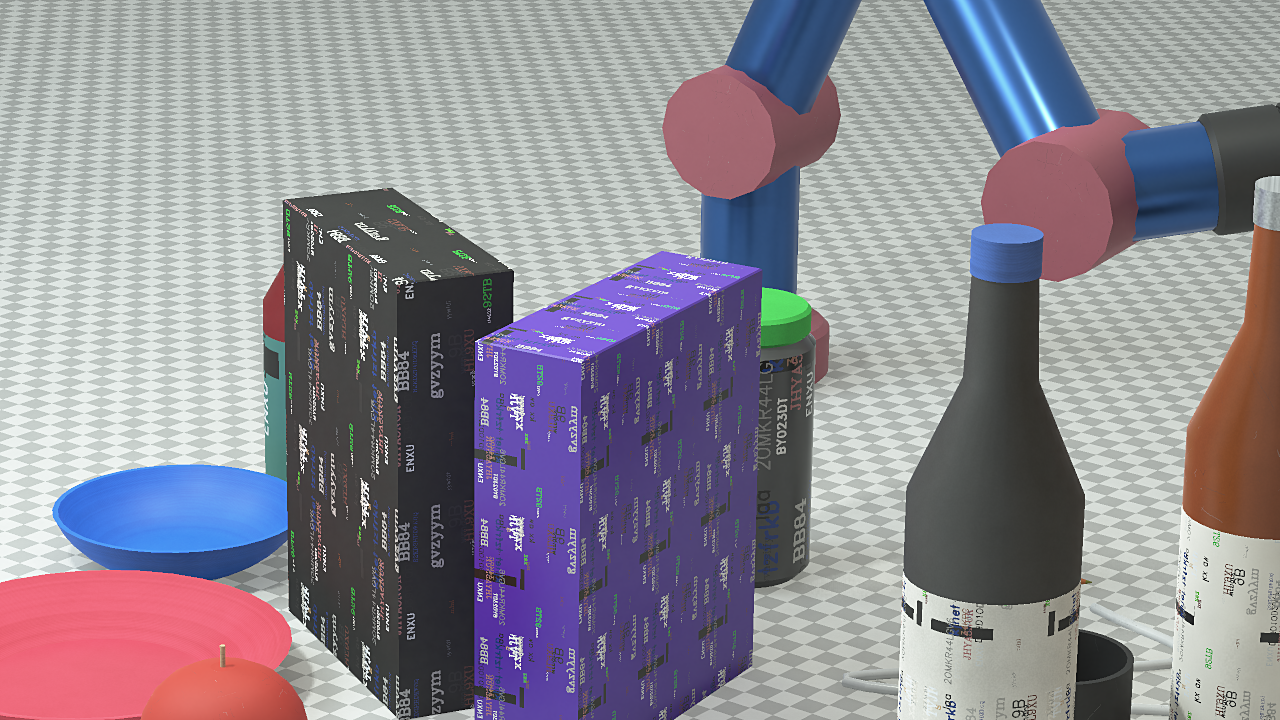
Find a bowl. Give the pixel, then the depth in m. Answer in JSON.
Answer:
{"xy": [176, 519], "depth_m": 2.117}

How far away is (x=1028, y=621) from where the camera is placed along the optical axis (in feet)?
5.37

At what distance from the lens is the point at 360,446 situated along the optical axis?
1.89 meters

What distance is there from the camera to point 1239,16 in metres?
3.34

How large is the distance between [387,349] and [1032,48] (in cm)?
47.0

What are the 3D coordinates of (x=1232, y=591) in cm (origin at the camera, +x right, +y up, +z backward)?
(26.2, -10.2, -172.3)

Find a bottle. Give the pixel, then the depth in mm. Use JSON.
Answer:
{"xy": [994, 519], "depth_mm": 1622}

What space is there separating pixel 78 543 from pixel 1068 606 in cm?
60.7

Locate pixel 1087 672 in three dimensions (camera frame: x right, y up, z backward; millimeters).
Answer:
(206, -144, -1795)

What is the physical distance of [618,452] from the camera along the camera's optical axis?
179.2 cm

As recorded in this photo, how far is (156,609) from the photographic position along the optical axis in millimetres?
1979

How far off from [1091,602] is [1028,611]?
1.361ft

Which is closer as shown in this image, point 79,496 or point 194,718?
point 194,718

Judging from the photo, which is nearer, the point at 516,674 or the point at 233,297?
the point at 516,674

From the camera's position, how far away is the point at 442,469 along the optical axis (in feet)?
6.08

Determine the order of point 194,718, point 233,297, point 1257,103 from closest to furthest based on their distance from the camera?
point 194,718 → point 233,297 → point 1257,103

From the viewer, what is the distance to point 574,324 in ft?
5.90

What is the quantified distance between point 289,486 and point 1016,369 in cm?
49.9

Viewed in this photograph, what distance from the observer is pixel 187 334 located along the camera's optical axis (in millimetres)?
2454
